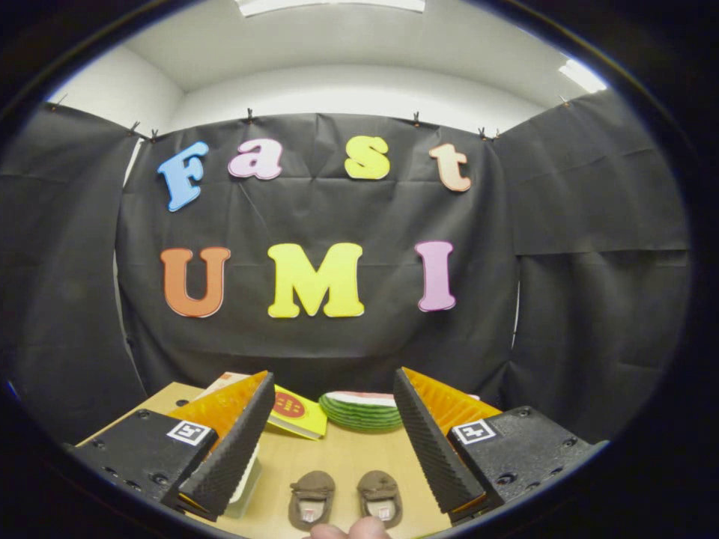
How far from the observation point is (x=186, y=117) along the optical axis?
758 millimetres

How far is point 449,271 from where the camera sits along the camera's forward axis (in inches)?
34.63

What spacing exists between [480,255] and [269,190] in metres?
0.875

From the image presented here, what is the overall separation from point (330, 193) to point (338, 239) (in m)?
0.202

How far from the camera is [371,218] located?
867 mm

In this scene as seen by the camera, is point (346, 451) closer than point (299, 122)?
Yes

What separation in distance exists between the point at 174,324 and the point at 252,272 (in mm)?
437

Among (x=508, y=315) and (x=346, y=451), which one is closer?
(x=346, y=451)

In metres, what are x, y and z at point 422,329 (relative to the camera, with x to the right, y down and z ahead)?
(0.239, 0.254, 0.863)

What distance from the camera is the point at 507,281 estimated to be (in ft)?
2.908

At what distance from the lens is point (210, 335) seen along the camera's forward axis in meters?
0.761

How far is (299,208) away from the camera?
2.735 feet

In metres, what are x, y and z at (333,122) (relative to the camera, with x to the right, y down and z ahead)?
(-0.088, -0.710, 0.828)

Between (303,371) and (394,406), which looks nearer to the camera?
(394,406)

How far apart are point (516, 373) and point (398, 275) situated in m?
0.783

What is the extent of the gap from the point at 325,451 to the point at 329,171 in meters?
1.069

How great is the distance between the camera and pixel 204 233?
0.776 meters

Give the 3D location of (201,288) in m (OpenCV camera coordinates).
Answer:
(-0.596, 0.083, 0.770)

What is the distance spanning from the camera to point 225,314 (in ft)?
2.552

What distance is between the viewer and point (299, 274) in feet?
2.717

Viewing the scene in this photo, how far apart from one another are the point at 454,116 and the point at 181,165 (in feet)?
4.381
